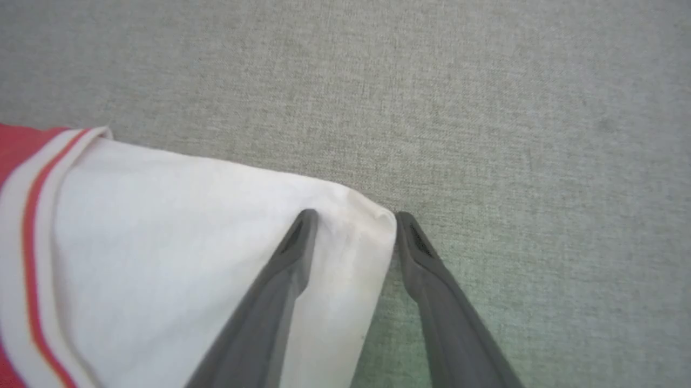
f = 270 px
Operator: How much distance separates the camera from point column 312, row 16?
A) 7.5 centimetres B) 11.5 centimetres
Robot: B
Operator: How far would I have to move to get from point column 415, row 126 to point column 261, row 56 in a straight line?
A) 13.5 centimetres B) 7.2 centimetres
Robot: B
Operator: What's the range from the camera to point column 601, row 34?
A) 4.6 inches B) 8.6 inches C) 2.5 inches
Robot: A
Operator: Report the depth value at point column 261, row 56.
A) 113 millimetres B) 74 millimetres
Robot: A
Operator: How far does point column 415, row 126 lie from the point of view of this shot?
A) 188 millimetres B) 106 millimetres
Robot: B
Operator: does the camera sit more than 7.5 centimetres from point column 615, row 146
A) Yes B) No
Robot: A
